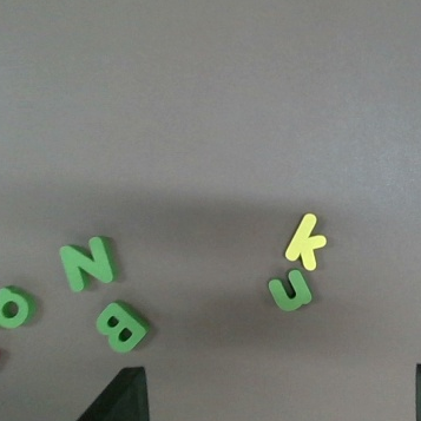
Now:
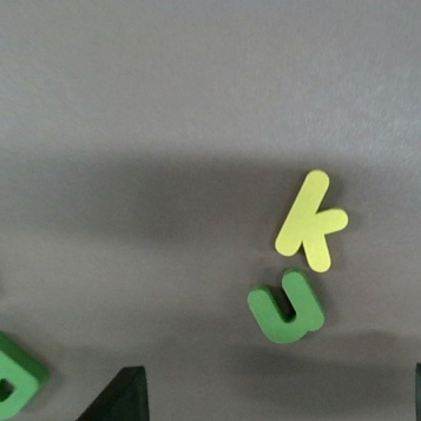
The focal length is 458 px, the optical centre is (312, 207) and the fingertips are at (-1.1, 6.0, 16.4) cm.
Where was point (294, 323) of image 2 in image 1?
[295, 299]
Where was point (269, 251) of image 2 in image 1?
[282, 258]
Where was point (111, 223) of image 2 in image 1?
[188, 239]
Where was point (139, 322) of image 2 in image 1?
[203, 297]
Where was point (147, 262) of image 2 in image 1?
[209, 262]
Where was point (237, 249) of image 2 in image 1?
[262, 256]
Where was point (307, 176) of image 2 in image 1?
[304, 216]
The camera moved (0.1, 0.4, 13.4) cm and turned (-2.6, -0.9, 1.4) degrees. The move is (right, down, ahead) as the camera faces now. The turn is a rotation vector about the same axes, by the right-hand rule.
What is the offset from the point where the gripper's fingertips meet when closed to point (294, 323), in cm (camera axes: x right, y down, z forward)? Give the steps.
Same point in image 1: (295, 299)
Lens distortion: small
Corrected for the turn = (295, 299) rotated by (2.6, 0.9, -1.4) degrees = (304, 278)
Disparity in y = 278 - 323 = -45 px
Pixels from centre = 278 - 207 = 71 px
Depth = (focal length · move down - pixels from centre · move ahead) / disparity = (458 · 0.4 - 71 · 13.4) / (-45) = (183.2 - 951.4) / (-45) = -768.2 / (-45) = 17.1 cm
Right of the camera = (x - centre x) · depth / focal length = (294 - 312) · 17.1 / 458 = -0.7 cm
Down from the camera = (y - centre y) · depth / focal length = (323 - 207) · 17.1 / 458 = 4.3 cm
Offset = (right, down, depth) - fingertips = (-0.7, 4.3, 17.1) - (-1.1, 6.0, 16.4) = (0.4, -1.7, 0.7) cm
Between the fingers? maybe
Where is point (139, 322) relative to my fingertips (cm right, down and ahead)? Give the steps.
Same point in image 1: (203, 297)
Lens distortion: small
Corrected for the turn = (203, 297) rotated by (2.6, 0.9, -1.4) degrees = (213, 278)
Disparity in x = 213 - 139 = 74 px
Pixels from centre = 213 - 312 = -99 px
Depth = (focal length · move right - pixels from centre · move ahead) / disparity = (458 · 0.1 - (-99) · 13.4) / 74 = (45.8 - (-1326.6)) / 74 = 1372.4 / 74 = 18.5 cm
Right of the camera = (x - centre x) · depth / focal length = (139 - 312) · 18.5 / 458 = -7.0 cm
Down from the camera = (y - centre y) · depth / focal length = (322 - 207) · 18.5 / 458 = 4.6 cm
Offset = (right, down, depth) - fingertips = (-7.0, 4.6, 18.5) - (-1.1, 6.0, 16.4) = (-5.9, -1.4, 2.1) cm
Between the fingers? no
